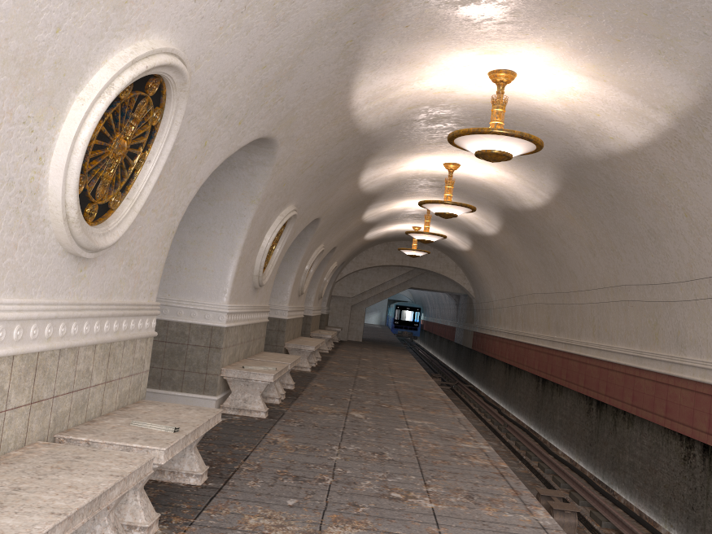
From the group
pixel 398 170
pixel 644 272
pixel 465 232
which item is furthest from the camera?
pixel 465 232

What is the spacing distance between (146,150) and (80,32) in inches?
51.4

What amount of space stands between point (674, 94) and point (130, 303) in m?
5.09

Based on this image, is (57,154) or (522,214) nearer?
(57,154)

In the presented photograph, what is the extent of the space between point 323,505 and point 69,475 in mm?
2209

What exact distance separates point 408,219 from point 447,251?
5.53 metres

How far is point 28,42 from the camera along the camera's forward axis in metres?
2.78

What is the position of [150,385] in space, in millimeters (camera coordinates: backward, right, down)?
(-8171, -2306, 1331)

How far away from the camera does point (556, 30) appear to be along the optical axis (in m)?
6.33

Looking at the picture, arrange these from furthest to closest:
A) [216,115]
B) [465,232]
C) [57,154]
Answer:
[465,232]
[216,115]
[57,154]

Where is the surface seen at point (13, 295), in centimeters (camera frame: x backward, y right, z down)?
(-331, -156, 13)

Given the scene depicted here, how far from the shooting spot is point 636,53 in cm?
628

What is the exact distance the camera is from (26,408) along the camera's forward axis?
11.7ft

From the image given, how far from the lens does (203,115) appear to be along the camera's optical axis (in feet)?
16.1

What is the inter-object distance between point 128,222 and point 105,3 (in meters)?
1.47

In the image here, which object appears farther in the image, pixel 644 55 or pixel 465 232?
pixel 465 232

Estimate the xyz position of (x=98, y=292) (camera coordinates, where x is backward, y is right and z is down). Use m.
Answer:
(-4.31, -1.53, 0.15)

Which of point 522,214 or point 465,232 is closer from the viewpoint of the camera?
point 522,214

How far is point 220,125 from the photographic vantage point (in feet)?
17.5

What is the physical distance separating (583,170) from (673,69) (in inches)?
143

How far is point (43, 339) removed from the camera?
3649mm

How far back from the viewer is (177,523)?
13.9 feet

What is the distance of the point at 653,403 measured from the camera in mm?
9791
